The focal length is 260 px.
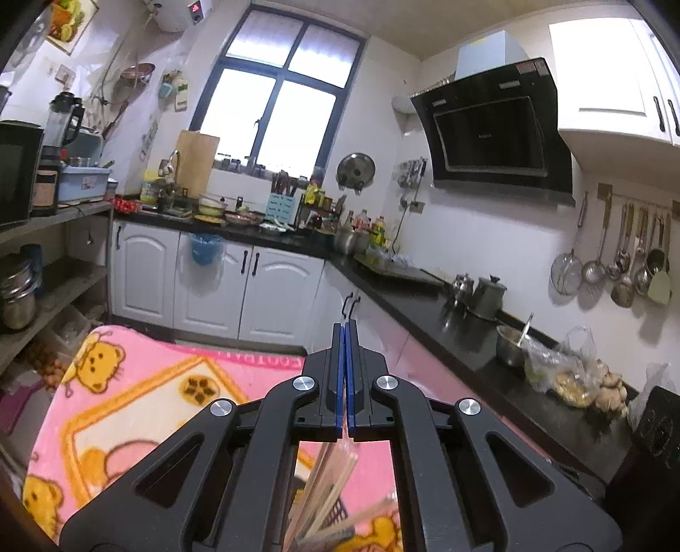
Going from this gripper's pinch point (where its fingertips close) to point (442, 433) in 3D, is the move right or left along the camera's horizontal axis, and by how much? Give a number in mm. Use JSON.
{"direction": "right", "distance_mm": 31}

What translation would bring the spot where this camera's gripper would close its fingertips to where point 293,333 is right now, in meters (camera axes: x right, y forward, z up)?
(-0.282, 1.426, -0.349)

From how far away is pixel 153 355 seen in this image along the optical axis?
1.547 feet

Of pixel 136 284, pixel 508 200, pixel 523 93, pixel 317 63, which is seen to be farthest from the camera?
pixel 317 63

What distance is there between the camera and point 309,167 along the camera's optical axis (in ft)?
6.26

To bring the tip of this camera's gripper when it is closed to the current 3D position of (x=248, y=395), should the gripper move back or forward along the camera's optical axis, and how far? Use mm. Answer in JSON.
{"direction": "forward", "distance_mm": 352}

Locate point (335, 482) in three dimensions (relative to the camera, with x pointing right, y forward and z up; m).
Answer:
(-0.004, 0.217, -0.232)

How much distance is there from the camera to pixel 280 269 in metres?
1.40

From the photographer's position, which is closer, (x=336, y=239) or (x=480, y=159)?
(x=480, y=159)

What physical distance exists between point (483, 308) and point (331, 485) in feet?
3.10

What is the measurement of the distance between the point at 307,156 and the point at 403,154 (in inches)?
30.26

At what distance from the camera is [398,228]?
70.96 inches

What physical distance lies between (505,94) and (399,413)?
1.19 m

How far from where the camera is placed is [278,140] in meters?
1.78

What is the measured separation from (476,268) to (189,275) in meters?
1.47

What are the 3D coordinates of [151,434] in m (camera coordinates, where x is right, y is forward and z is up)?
(-0.315, 0.288, -0.274)

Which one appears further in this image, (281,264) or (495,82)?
(281,264)

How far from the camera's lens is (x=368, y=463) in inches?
15.24

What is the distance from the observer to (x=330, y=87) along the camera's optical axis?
177.1 centimetres

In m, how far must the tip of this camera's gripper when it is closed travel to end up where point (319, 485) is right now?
0.23

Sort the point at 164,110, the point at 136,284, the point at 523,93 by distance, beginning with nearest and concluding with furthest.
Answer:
1. the point at 523,93
2. the point at 136,284
3. the point at 164,110

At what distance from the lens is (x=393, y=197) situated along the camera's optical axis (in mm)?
1938

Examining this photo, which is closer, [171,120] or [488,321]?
[488,321]

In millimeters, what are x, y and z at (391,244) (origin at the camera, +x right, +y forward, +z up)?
(352, 1767, 178)

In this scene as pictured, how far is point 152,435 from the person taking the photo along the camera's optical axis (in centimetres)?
28.7

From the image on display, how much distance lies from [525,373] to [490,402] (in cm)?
14.1

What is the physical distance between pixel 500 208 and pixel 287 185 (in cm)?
142.1
